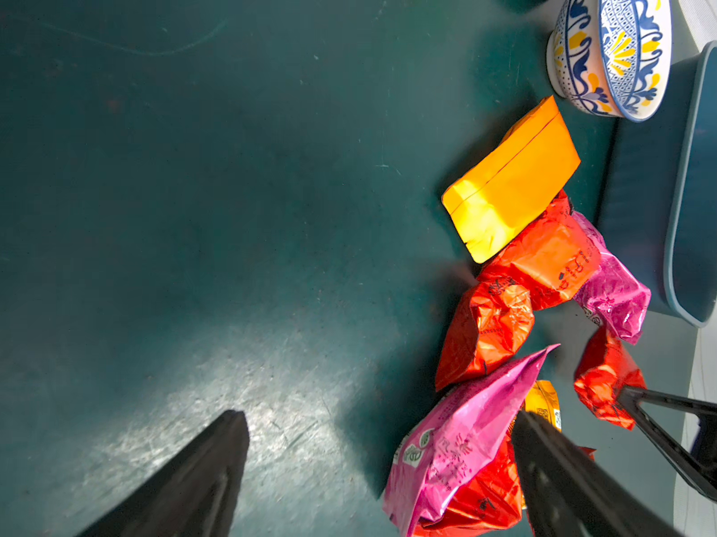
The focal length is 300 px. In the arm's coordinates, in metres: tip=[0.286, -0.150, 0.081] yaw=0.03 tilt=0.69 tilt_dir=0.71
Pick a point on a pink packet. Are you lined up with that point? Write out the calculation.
Pink packet: at (450, 446)
Where the gripper would land if lowered vertically: (307, 358)
Gap right in the image ~ 0.061 m
Gap up in the image ~ -0.043 m
Image right, in the arm's axes = (cos(yaw), sin(yaw)) = (cos(0.03), sin(0.03)) = (1.000, 0.030)
Image up, in the arm's axes = (-sin(yaw), cos(yaw)) = (-0.030, 1.000)
Move = gap right * image right + gap up * image up = 0.061 * (1.000, 0.030) + (-0.043) * (-0.030, 1.000) = (0.062, -0.041) m
Target = tip + move = (0.286, -0.150) + (0.062, -0.041) = (0.348, -0.191) m
Length of the move = sqrt(0.062**2 + (-0.041)**2) = 0.074 m
Lined up (within 0.02 m)? 0.074 >= 0.02, so no
